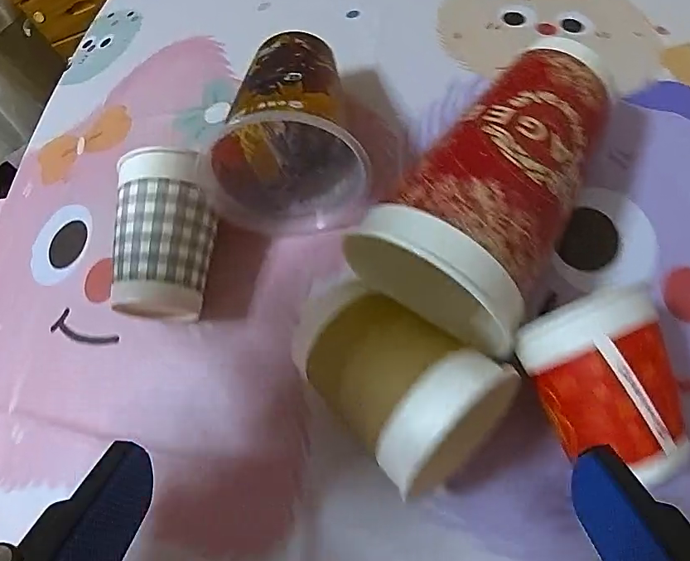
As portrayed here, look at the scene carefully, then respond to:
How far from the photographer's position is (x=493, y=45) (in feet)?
1.453

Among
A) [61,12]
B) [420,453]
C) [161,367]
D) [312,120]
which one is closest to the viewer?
[420,453]

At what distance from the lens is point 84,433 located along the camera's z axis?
0.371 metres

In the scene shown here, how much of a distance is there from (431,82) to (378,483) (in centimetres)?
34.1

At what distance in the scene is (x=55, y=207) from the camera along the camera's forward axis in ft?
1.560

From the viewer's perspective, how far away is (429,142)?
1.347 ft

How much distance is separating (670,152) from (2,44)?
1.813 metres

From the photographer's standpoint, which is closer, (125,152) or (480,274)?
(480,274)

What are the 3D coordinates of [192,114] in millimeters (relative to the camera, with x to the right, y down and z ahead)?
(-154, -168, 482)

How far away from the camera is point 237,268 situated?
39.8 cm

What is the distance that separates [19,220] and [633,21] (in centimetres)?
69.8

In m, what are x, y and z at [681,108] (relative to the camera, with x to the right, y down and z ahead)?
(0.304, -0.161, 0.373)

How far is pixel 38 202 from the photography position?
48.6cm

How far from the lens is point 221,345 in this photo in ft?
1.234

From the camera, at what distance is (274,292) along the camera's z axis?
15.12 inches

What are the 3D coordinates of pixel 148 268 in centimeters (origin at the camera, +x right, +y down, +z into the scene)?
(-13.8, -1.0, 34.1)

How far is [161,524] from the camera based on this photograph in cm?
33.0

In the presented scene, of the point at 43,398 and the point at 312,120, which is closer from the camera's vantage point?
the point at 312,120

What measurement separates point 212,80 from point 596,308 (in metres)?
0.434

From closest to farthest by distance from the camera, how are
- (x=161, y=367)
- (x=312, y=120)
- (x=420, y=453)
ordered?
(x=420, y=453) → (x=312, y=120) → (x=161, y=367)

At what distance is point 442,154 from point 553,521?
0.236m

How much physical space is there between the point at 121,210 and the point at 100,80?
1.013 ft

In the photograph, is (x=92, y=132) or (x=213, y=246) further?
(x=92, y=132)
